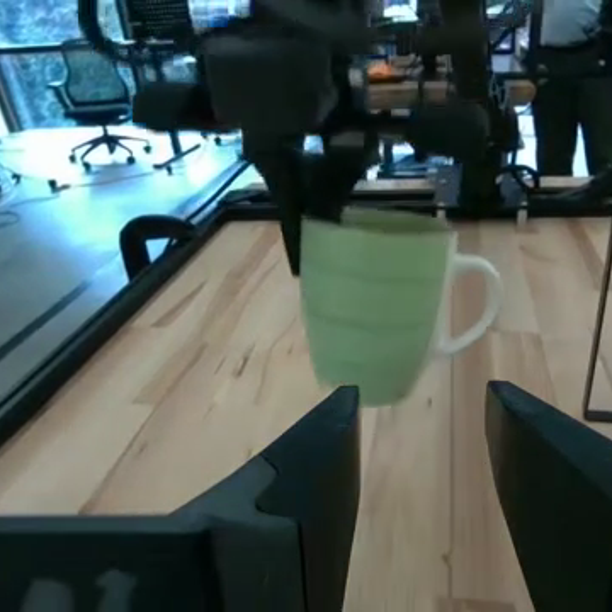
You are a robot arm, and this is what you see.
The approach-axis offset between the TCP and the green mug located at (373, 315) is 17.4 centimetres.
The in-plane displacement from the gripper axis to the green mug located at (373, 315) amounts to 0.9 centimetres left and 4.5 centimetres down.
